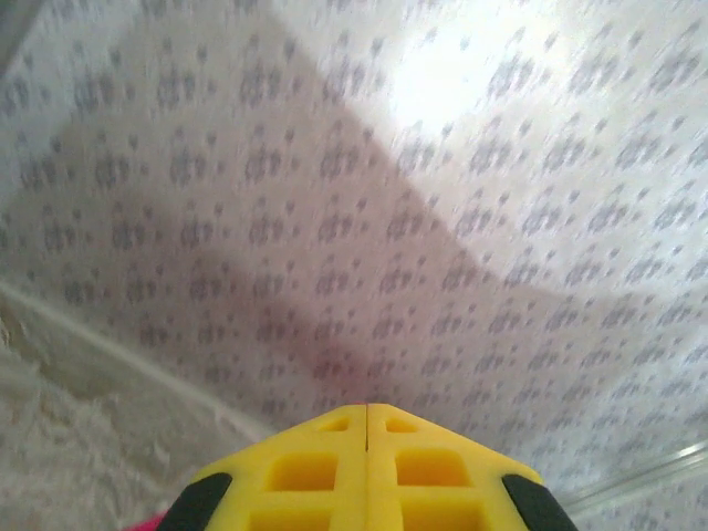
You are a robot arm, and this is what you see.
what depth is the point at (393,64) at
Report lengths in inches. From where the picture was taken, the point at (393,64) is about 17.2 inches away.
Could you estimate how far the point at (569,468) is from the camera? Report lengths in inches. In this image, the depth of the point at (569,468) is roughly 34.7 inches.
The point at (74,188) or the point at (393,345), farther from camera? Out of the point at (74,188) and the point at (393,345), the one further from the camera is the point at (393,345).
